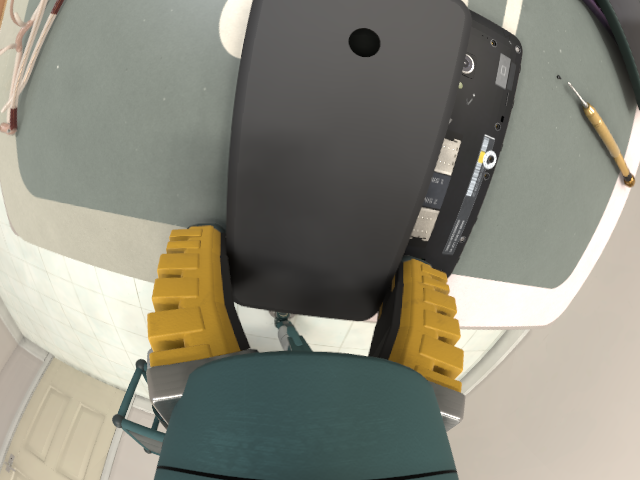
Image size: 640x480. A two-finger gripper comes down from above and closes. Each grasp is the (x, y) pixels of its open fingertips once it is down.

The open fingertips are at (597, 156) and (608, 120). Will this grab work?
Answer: Yes

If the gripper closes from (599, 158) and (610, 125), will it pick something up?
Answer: Yes

